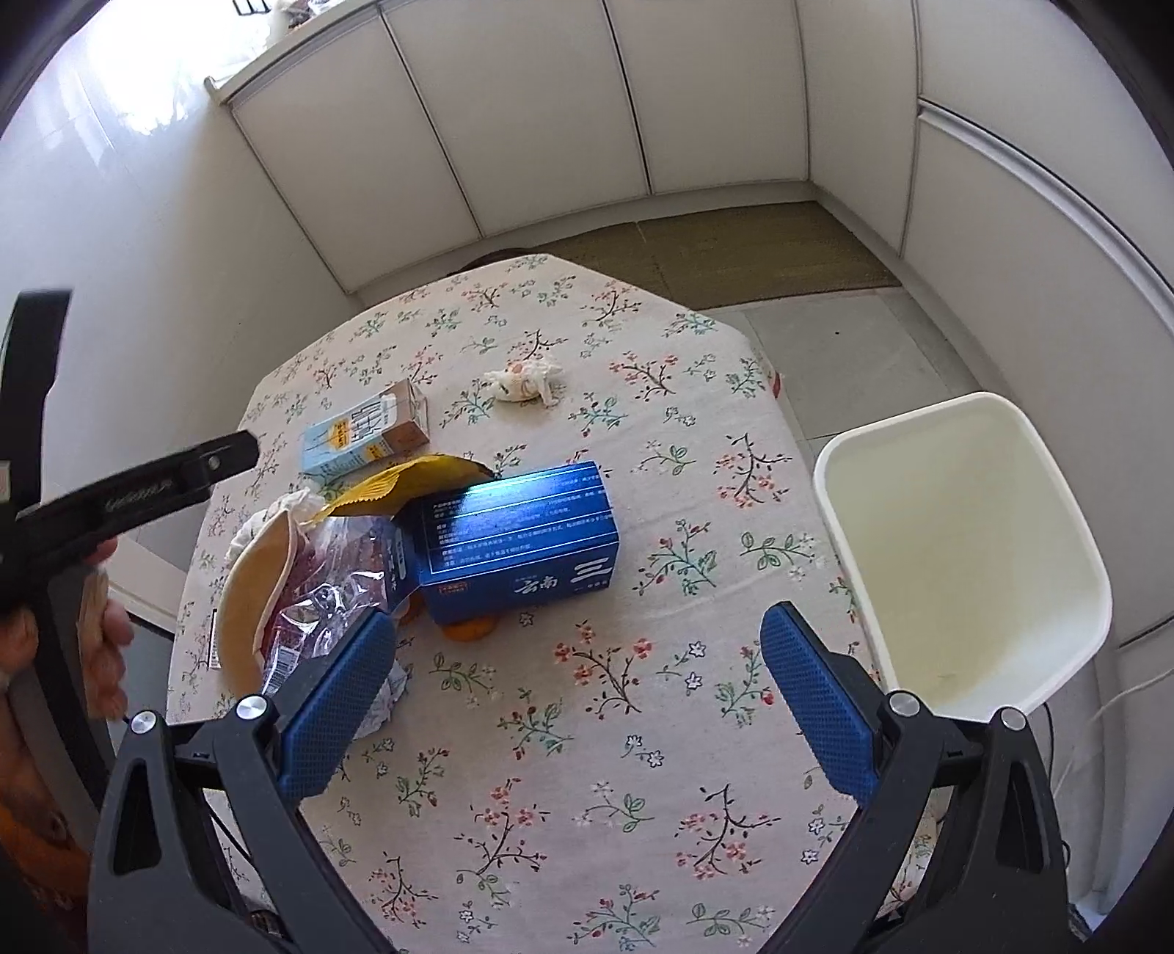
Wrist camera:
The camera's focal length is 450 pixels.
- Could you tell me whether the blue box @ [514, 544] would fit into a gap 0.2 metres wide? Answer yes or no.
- yes
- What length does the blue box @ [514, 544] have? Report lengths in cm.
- I'd guess 12.7 centimetres.
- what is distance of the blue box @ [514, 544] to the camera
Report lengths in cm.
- I'd say 22.7 centimetres.
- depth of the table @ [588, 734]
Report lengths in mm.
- I'd estimate 218 millimetres.
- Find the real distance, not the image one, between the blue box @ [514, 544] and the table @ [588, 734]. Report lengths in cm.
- That's roughly 11.2 centimetres.
